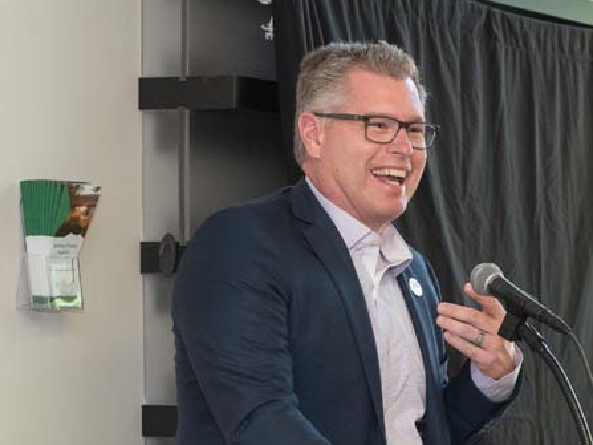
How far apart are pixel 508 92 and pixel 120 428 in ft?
4.24

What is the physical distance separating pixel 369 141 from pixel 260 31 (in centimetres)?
88

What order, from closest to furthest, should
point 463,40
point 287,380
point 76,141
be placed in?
point 287,380, point 76,141, point 463,40

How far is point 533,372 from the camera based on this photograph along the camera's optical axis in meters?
4.17

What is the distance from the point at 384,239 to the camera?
9.26 ft

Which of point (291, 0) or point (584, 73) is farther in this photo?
point (584, 73)

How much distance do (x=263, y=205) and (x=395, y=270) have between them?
0.24 meters

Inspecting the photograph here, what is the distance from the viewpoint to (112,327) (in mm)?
3315

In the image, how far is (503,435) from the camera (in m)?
4.01

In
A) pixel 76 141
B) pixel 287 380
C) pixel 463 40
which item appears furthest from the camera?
pixel 463 40

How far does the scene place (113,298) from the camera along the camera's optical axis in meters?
3.32

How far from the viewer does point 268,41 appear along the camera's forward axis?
11.8ft

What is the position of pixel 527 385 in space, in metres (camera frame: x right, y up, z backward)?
(0.51, -0.36, -4.10)

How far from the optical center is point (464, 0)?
3981 millimetres

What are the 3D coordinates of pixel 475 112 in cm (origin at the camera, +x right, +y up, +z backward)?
(39, 24, -399)

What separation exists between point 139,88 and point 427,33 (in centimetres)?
74

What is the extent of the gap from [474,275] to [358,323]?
222mm

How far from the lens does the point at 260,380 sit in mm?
2566

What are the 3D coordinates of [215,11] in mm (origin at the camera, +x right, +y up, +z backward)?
(-149, 393, -3503)

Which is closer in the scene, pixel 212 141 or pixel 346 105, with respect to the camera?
pixel 346 105

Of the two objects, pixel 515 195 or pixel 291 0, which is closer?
pixel 291 0

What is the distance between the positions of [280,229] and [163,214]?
708 millimetres

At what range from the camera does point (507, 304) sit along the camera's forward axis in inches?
101
